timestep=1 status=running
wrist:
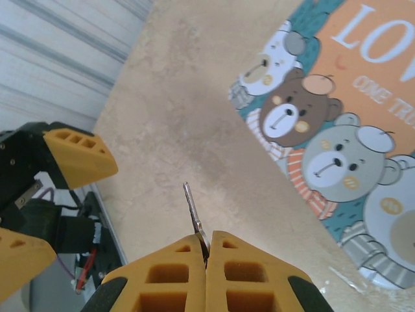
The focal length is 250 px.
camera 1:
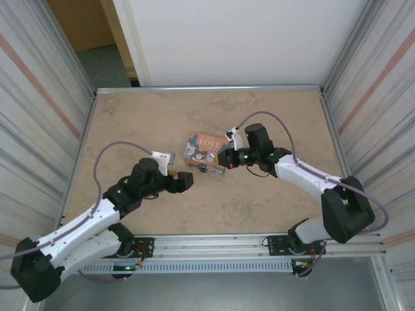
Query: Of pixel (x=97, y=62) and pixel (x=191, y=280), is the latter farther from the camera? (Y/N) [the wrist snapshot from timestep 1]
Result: N.
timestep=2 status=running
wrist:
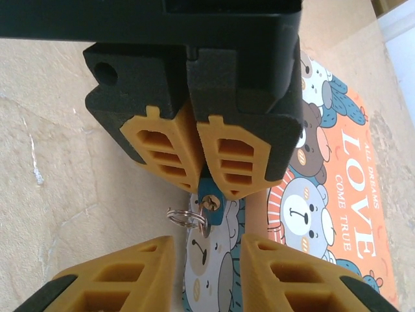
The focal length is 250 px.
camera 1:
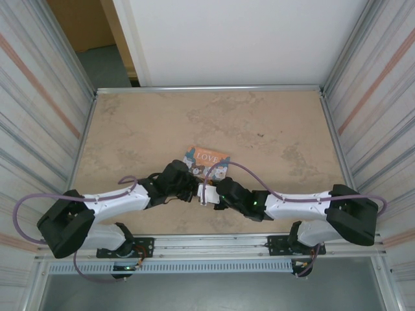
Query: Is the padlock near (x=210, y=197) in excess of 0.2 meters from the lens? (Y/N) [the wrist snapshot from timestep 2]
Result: N.
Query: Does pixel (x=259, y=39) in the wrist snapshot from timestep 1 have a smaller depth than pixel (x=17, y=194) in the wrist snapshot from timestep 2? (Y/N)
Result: N.
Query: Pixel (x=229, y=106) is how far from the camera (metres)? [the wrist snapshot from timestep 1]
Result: 0.317 meters.
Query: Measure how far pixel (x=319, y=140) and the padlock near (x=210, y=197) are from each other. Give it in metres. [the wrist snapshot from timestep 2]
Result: 0.094 meters.
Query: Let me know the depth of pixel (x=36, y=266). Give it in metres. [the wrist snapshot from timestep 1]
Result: 0.139 meters.
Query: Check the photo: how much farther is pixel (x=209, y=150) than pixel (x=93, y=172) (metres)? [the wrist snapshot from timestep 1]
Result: 0.106 meters.
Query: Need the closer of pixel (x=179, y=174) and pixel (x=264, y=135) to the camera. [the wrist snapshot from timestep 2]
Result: Pixel (x=264, y=135).
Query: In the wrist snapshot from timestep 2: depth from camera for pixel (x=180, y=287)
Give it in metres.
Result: 0.165 meters.
